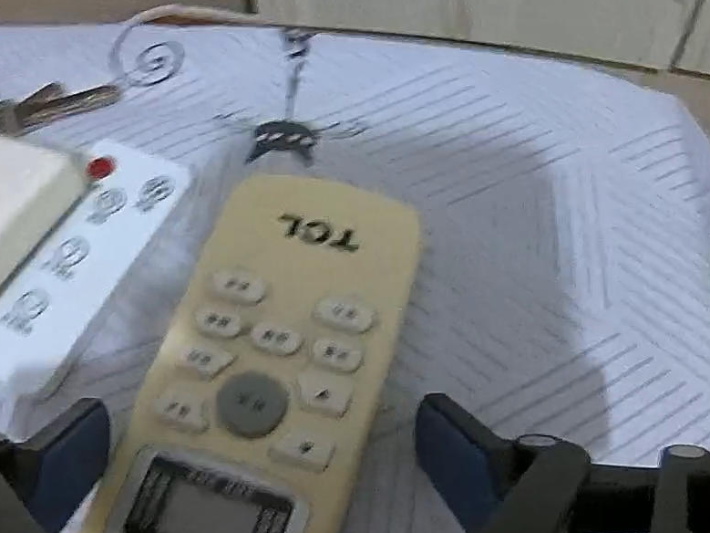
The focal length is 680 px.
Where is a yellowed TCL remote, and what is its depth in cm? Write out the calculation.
Location: (272, 356)
Edges: (154, 361), (368, 431)
Size in pixels = sqrt((368 - 154)^2 + (431 - 361)^2) = 225 px
Actual size ≈ 5.5 cm
Distance from the camera = focal length * actual size / size in pixels = 680 * 5.5 / 225 = 16.6 cm
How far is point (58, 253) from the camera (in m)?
0.198
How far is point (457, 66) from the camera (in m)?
0.231
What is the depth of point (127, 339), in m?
0.186
